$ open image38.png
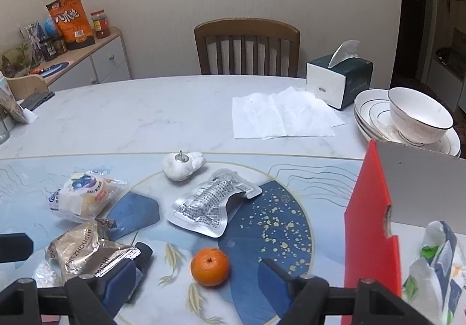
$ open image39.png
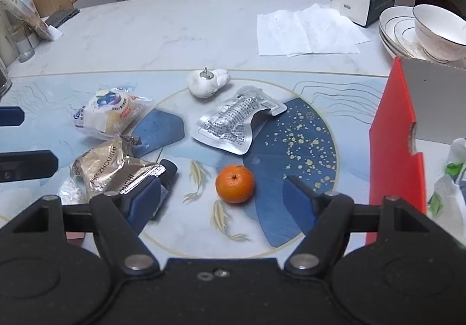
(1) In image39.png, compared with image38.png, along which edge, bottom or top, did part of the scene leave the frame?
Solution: top
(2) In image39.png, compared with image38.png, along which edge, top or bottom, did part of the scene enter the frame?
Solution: bottom
